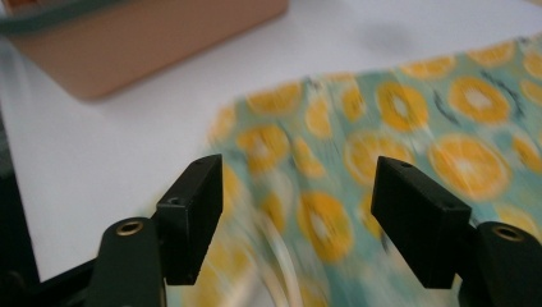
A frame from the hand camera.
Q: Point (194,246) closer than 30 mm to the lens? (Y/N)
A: N.
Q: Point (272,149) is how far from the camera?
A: About 8.3 in.
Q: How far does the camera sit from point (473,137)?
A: About 8.1 in.
